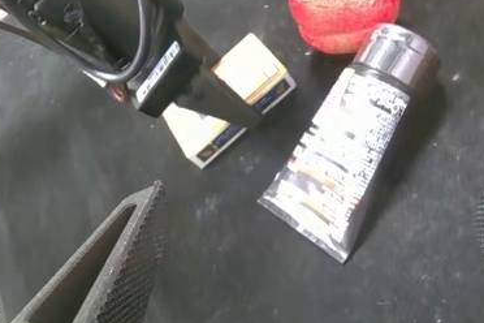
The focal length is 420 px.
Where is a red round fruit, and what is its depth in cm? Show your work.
Pixel: (346, 13)
Endpoints: (294, 18), (396, 18)
Span in the image = 396 − 294 = 102 px
Physical span ≈ 6.5 cm
Depth = focal length × physical span / span in the image = 420 × 6.5 / 102 = 26.8 cm
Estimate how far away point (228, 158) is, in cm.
31.8
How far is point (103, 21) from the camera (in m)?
0.23
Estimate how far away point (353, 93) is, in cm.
23.8
